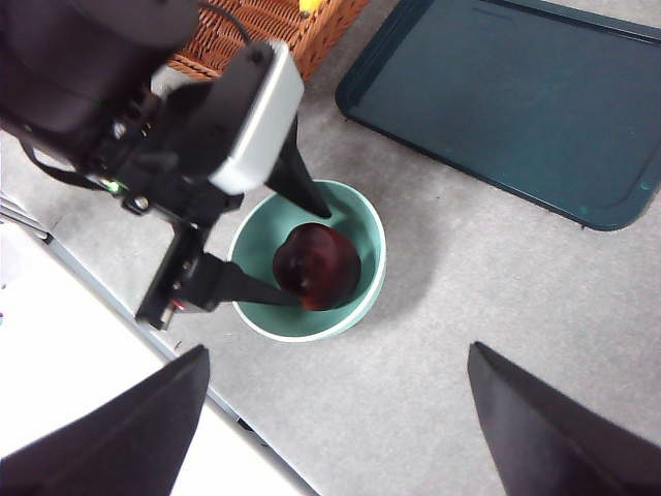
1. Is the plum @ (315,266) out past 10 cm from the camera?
yes
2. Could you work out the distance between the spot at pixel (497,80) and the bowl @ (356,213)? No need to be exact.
17 cm
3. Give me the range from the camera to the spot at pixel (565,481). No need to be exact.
Around 8 cm.
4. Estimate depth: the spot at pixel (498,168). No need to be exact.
About 36 cm.
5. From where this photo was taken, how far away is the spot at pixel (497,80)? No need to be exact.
39 cm, roughly.
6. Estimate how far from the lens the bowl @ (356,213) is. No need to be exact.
Its depth is about 34 cm.
